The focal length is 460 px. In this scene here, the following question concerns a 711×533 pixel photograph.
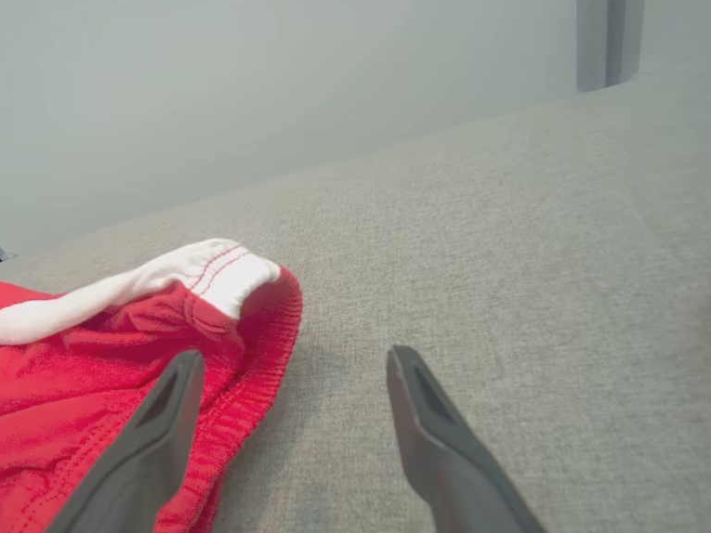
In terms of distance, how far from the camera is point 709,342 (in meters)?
0.146

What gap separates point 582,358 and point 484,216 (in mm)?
94

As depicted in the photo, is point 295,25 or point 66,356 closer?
point 66,356

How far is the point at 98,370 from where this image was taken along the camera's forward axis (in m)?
0.170

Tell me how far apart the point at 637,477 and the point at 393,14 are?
1.655 ft

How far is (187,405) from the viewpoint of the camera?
0.280 feet

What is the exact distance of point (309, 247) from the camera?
0.255 meters

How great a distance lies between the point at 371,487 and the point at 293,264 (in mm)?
135

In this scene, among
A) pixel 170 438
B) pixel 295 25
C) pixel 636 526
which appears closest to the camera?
pixel 170 438

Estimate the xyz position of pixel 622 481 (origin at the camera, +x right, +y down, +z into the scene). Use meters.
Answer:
(0.067, 0.054, 0.122)

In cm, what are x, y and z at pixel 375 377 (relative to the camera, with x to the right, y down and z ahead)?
(0.7, 4.1, 16.8)

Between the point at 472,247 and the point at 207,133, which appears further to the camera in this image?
the point at 207,133

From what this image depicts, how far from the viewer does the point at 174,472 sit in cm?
7.8

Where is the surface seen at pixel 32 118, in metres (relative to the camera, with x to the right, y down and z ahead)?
(-0.452, -0.211, 0.587)

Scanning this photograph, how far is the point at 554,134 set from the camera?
0.908ft

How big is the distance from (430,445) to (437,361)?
8.8 cm

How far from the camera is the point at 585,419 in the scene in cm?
13.7

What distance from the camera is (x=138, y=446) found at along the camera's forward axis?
72mm

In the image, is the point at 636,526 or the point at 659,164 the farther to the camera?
the point at 659,164

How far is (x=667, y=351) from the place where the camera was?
0.147 m

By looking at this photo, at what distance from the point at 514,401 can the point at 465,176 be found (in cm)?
15.2

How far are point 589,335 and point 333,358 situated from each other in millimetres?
88

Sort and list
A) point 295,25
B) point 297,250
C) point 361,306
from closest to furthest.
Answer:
point 361,306 < point 297,250 < point 295,25
